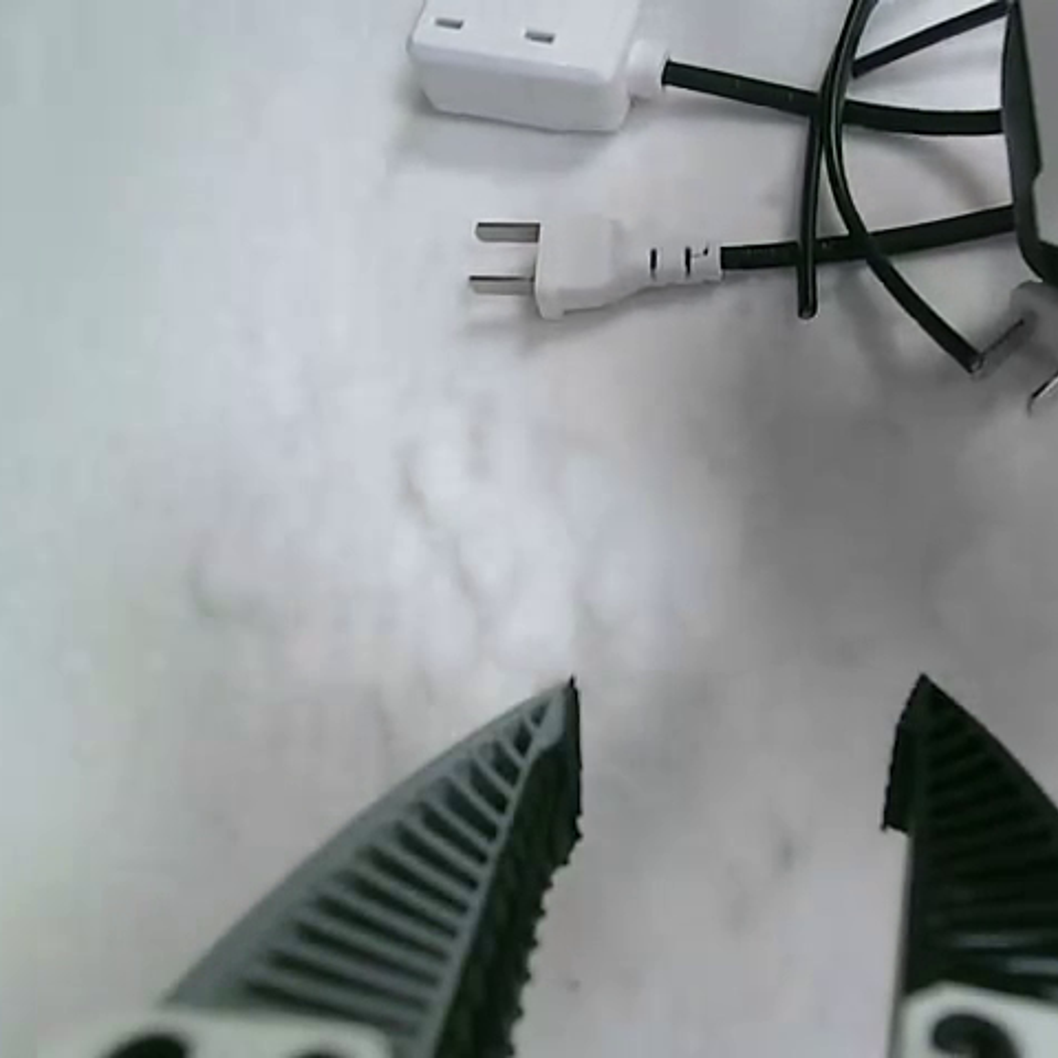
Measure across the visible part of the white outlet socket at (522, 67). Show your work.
Real size ~ 5.5 cm
Endpoints: (415, 67), (662, 67)
Size in the image = 662 - 415 = 247 px
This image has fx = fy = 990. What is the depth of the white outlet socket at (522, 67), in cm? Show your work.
Distance from the camera = focal length * real size / size in the image = 990 * 5.5 / 247 = 22.0 cm
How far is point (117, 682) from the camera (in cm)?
21.0
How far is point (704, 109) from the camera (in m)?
0.22
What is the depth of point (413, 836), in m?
0.10
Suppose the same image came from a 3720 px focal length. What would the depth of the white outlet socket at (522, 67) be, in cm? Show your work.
Distance from the camera = focal length * real size / size in the image = 3720 * 5.5 / 247 = 82.8 cm
